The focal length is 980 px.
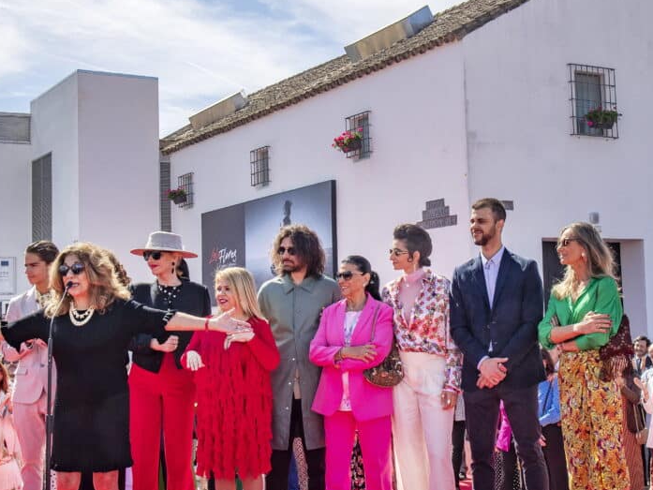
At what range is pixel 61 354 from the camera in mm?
5078

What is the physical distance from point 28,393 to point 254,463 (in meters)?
1.51

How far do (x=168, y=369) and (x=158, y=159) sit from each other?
1604cm

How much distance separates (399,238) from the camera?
5731mm

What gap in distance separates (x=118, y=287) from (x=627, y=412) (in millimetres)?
5526

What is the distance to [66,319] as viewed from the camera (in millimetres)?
5128

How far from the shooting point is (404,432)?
571 cm

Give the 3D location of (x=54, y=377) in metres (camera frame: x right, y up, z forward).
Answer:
(-1.62, -0.79, 5.93)

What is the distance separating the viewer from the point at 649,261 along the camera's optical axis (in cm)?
1486

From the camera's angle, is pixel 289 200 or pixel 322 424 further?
pixel 289 200

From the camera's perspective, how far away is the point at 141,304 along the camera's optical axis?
5286 millimetres

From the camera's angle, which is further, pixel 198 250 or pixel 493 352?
pixel 198 250

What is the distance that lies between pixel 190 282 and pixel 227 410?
3.25ft

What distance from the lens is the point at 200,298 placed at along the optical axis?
20.0ft

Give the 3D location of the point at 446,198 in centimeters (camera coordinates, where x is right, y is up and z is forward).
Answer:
(172, 67, 1401)

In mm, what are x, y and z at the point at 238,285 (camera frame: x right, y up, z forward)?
(-496, -228, 5567)

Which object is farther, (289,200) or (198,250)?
(198,250)

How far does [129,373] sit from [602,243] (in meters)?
2.91

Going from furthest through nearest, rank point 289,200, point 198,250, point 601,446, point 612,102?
point 198,250 > point 289,200 > point 612,102 > point 601,446

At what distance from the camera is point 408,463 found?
5.75 metres

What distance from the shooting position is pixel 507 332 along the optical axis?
18.1ft

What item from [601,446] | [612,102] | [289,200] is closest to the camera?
[601,446]

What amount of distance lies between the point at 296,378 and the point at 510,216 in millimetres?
8627
